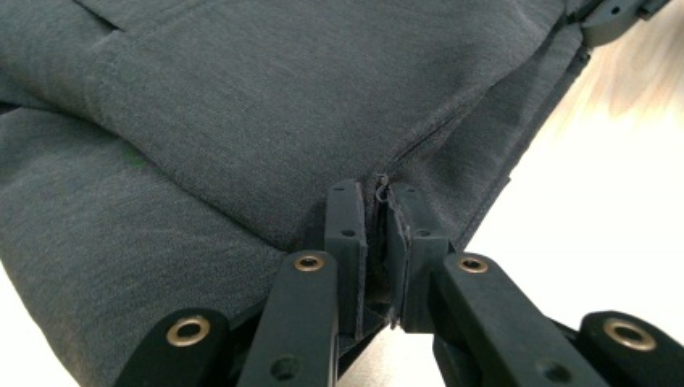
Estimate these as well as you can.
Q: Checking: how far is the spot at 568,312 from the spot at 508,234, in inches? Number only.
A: 1.4
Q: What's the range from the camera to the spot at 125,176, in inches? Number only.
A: 5.5
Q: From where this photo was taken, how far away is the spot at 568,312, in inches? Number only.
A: 5.2
